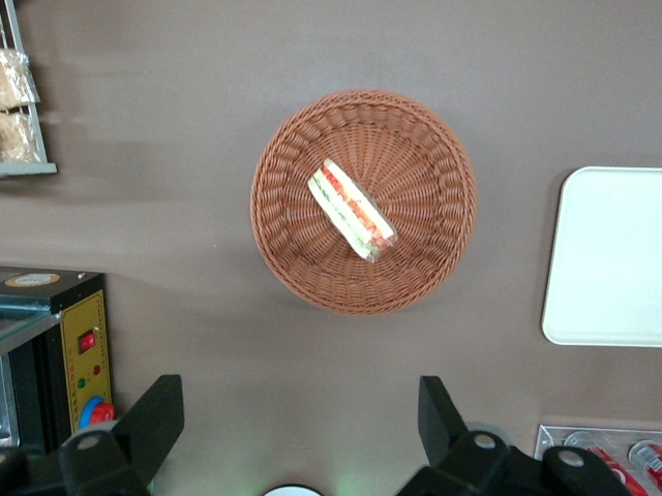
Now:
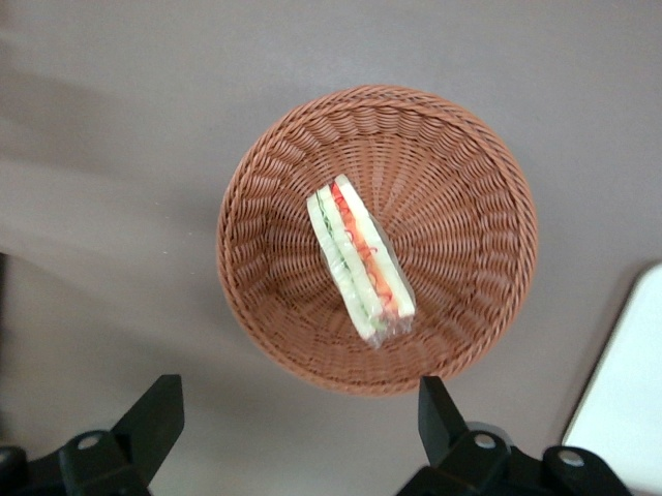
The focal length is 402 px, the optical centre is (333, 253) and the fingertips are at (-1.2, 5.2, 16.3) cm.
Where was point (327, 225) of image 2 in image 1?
[325, 195]
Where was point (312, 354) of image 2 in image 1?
[336, 293]
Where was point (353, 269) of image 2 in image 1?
[347, 217]
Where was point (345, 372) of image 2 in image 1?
[363, 300]
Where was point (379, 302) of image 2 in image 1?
[369, 233]
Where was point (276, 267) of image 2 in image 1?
[297, 236]
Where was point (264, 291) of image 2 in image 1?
[292, 255]
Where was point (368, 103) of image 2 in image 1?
[333, 106]
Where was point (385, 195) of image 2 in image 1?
[361, 167]
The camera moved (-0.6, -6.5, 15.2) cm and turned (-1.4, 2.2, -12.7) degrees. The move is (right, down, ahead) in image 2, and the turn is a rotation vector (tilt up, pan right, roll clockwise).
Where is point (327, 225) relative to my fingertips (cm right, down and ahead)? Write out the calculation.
Match in image 1: (325, 195)
Lens distortion: small
Corrected for the turn = (325, 195) rotated by (1.4, -2.2, 12.7) degrees = (324, 183)
Parallax in y = 183 - 225 = -42 px
Pixels from centre = 183 - 253 = -70 px
Depth = (focal length × move down - pixels from centre × move ahead) / parallax = (402 × (-6.5) - (-70) × 15.2) / (-42) = (-2613 - (-1064)) / (-42) = -1549 / (-42) = 36.9 cm
Right of the camera = (x - centre x) × depth / focal length = (327 - 333) × 36.9 / 402 = -0.6 cm
Down from the camera = (y - centre y) × depth / focal length = (225 - 253) × 36.9 / 402 = -2.6 cm
Offset = (right, down, depth) - fingertips = (-0.6, -2.6, 36.9) - (-1.2, 5.2, 16.3) = (0.6, -7.8, 20.6) cm
Between the fingers? no
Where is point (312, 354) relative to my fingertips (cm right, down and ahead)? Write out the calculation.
Match in image 1: (336, 293)
Lens distortion: small
Corrected for the turn = (336, 293) rotated by (1.4, -2.2, 12.7) degrees = (313, 281)
Parallax in y = 281 - 354 = -73 px
Pixels from centre = 281 - 253 = 28 px
Depth = (focal length × move down - pixels from centre × move ahead) / parallax = (402 × (-6.5) - 28 × 15.2) / (-73) = (-2613 - 425.6) / (-73) = -3038.6 / (-73) = 41.6 cm
Right of the camera = (x - centre x) × depth / focal length = (312 - 333) × 41.6 / 402 = -2.2 cm
Down from the camera = (y - centre y) × depth / focal length = (354 - 253) × 41.6 / 402 = 10.5 cm
Offset = (right, down, depth) - fingertips = (-2.2, 10.5, 41.6) - (-1.2, 5.2, 16.3) = (-1.0, 5.3, 25.3) cm
Between the fingers? no
